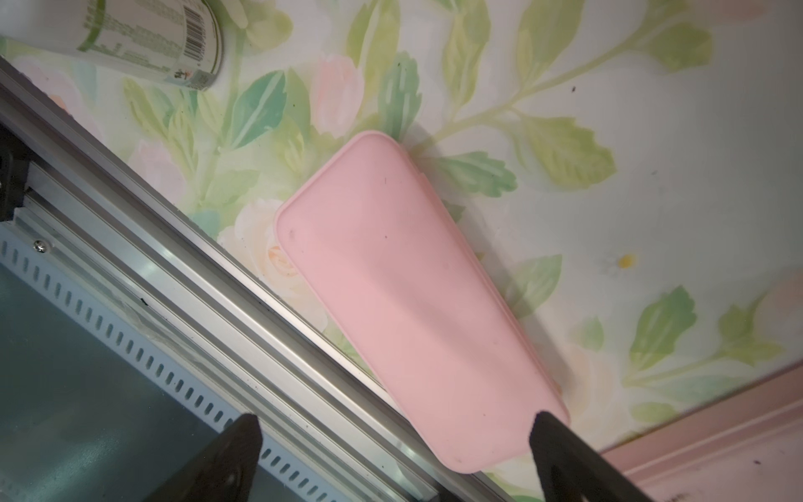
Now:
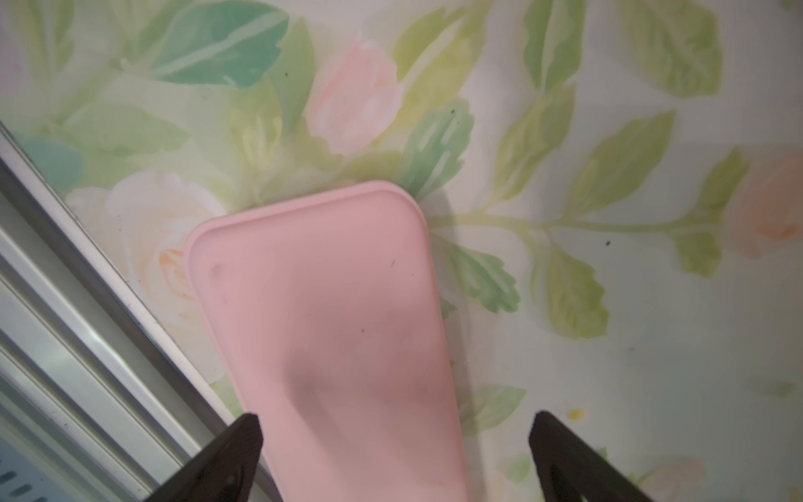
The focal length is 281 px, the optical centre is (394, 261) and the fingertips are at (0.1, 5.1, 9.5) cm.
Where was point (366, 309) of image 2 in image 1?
[382, 219]
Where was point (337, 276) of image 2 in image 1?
[357, 206]
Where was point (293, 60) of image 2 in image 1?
[294, 94]
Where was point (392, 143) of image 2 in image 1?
[369, 109]
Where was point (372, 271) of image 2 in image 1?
[375, 191]
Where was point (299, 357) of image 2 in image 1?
[357, 271]
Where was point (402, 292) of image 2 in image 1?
[399, 198]
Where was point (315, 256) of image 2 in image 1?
[339, 199]
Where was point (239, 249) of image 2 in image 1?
[298, 215]
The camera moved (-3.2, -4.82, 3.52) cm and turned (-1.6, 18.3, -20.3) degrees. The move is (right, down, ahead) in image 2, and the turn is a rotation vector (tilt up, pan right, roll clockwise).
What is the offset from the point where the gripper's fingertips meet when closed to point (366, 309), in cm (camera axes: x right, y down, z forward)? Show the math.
In image 1: (382, 219)
Lens distortion: small
With the camera's turn undone = (382, 219) rotated by (1.6, -18.3, 20.3) degrees = (308, 190)
Disparity in y = 190 - 309 = -119 px
Pixels from centre = 190 - 261 = -71 px
Depth = (focal length × move down - pixels from centre × move ahead) / disparity = (281 × (-4.82) - (-71) × 3.52) / (-119) = (-1354.42 - (-249.92)) / (-119) = -1104.5 / (-119) = 9.3 cm
Right of the camera = (x - centre x) × depth / focal length = (366 - 394) × 9.3 / 281 = -0.9 cm
Down from the camera = (y - centre y) × depth / focal length = (309 - 261) × 9.3 / 281 = 1.6 cm
From the fingertips = (right, down, depth) - fingertips = (-0.9, 1.6, 9.3) - (0.1, 5.1, 9.5) = (-1.0, -3.5, -0.2) cm
Between the fingers? no
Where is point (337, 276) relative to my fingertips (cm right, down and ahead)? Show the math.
In image 1: (357, 206)
Lens distortion: small
With the camera's turn undone = (357, 206) rotated by (1.6, -18.3, 20.3) degrees = (286, 166)
Disparity in y = 166 - 276 = -110 px
Pixels from centre = 166 - 261 = -95 px
Depth = (focal length × move down - pixels from centre × move ahead) / disparity = (281 × (-4.82) - (-95) × 3.52) / (-110) = (-1354.42 - (-334.4)) / (-110) = -1020.02 / (-110) = 9.3 cm
Right of the camera = (x - centre x) × depth / focal length = (337 - 394) × 9.3 / 281 = -1.9 cm
Down from the camera = (y - centre y) × depth / focal length = (276 - 261) × 9.3 / 281 = 0.5 cm
From the fingertips = (right, down, depth) - fingertips = (-1.9, 0.5, 9.3) - (0.1, 5.1, 9.5) = (-2.0, -4.6, -0.2) cm
Between the fingers? no
